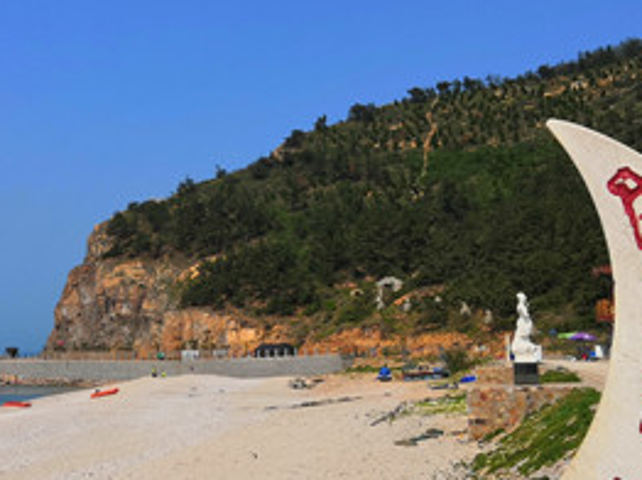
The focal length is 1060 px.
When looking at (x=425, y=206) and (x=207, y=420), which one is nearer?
(x=207, y=420)

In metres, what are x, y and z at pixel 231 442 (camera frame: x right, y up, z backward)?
(-2.63, -5.96, -30.87)

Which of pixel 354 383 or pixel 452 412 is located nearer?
pixel 452 412

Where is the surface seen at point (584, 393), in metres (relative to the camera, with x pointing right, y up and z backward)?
(4.94, -2.92, -20.66)

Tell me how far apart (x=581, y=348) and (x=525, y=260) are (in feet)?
49.9

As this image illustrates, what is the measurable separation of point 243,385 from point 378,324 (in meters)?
13.1

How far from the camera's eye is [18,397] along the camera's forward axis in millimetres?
73468

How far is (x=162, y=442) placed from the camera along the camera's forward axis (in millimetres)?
33056

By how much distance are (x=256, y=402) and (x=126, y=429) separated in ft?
33.8

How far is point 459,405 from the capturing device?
3265 cm

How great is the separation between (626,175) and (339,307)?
67.6 meters

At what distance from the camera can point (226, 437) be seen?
107ft

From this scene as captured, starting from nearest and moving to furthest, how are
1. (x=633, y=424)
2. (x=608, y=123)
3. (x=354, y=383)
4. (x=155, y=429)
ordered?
1. (x=633, y=424)
2. (x=155, y=429)
3. (x=354, y=383)
4. (x=608, y=123)

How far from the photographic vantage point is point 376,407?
36220 millimetres

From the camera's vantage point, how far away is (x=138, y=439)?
3416cm

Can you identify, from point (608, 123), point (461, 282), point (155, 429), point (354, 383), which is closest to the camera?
point (155, 429)

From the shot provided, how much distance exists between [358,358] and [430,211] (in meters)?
19.2

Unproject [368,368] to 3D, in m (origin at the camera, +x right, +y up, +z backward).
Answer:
(2.47, -6.85, -56.56)

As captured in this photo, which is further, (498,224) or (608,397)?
(498,224)

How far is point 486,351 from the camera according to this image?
52825mm

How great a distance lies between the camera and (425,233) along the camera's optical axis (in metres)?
75.6

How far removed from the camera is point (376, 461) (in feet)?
78.1

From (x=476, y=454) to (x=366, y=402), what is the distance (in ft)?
53.9
